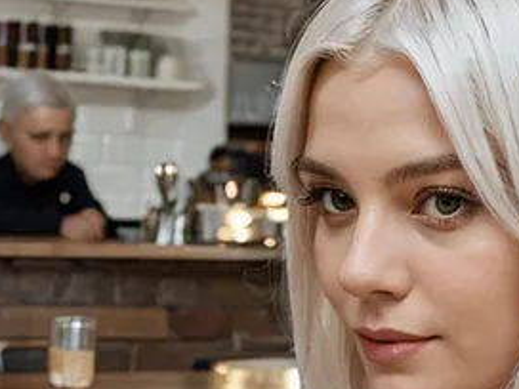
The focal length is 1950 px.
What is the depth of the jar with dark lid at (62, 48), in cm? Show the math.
Edges: (66, 24), (62, 71)
Physical size ≈ 21.7 cm
Size in the image = √((66 - 62)² + (71 - 24)²) = 47 px
Distance = focal length · physical size / size in the image = 1950 · 21.7 / 47 = 900.3 cm
